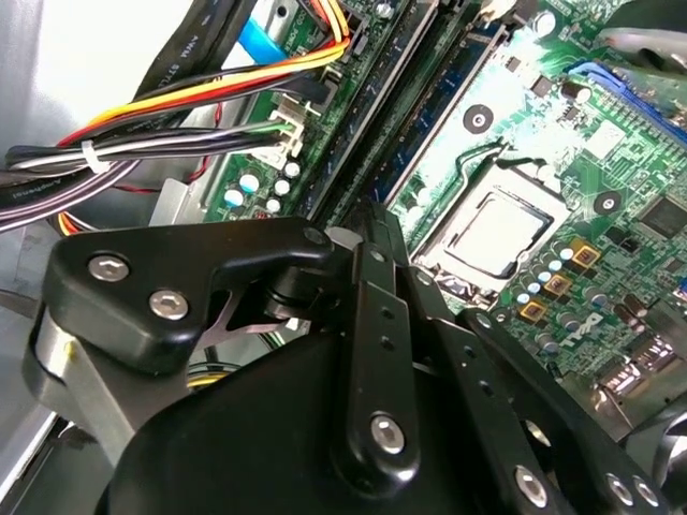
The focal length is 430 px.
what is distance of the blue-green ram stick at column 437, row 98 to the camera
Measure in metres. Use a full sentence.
In this image, the depth of the blue-green ram stick at column 437, row 98 is roughly 0.159 metres.
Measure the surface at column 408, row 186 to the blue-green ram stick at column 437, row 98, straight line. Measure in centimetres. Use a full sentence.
The Euclidean distance from the surface at column 408, row 186 to the blue-green ram stick at column 437, row 98 measures 3.8 centimetres.
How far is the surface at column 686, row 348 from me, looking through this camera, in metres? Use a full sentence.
Measured from the camera, the surface at column 686, row 348 is 0.215 metres away.
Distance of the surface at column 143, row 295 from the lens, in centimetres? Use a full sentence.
In this image, the depth of the surface at column 143, row 295 is roughly 7.0 centimetres.
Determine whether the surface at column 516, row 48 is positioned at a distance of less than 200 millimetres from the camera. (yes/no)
yes
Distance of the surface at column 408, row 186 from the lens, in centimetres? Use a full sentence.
The distance from the camera to the surface at column 408, row 186 is 18.2 centimetres.
